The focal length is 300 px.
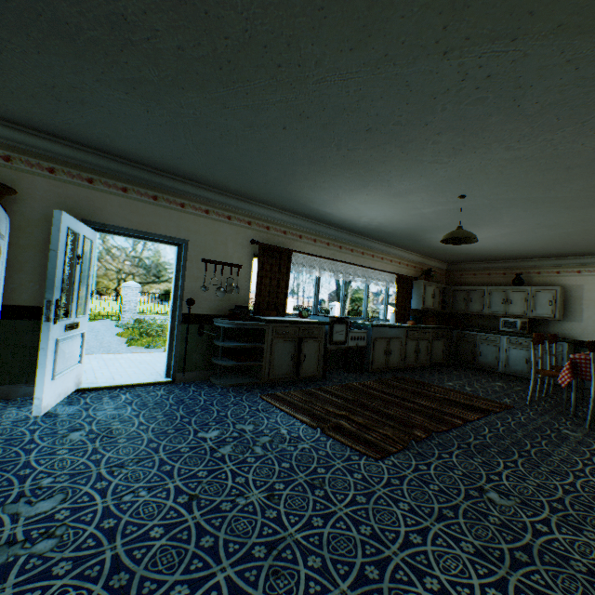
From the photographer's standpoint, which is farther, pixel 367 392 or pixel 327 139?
pixel 367 392

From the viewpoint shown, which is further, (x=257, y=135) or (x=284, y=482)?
(x=257, y=135)

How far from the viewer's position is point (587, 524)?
85.0 inches

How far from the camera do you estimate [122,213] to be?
4227 mm

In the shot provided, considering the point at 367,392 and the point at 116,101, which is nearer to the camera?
the point at 116,101

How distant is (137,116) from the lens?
10.1 feet

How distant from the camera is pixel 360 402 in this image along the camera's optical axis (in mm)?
4422

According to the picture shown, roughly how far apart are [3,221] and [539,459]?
17.6 ft

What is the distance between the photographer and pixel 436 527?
200 centimetres

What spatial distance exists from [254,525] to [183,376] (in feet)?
11.0

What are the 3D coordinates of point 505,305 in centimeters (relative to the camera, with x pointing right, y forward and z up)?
(581, 831, -22)

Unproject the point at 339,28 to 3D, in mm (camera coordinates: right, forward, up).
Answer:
(271, 1909, 1727)

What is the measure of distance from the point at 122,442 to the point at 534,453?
4295mm

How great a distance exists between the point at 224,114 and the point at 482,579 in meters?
3.97

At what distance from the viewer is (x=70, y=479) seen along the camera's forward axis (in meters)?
2.18

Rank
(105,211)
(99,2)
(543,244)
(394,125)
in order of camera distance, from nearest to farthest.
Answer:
(99,2), (394,125), (105,211), (543,244)

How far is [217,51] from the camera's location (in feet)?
7.12

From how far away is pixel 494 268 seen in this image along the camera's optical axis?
895 centimetres

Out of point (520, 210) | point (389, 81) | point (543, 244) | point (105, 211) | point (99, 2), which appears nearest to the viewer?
point (99, 2)

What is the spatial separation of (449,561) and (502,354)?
784 cm

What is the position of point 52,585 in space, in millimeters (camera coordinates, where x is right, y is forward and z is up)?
(-1155, 1402, -1356)

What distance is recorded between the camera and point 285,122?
2.95 metres

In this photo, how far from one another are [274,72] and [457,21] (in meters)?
1.26
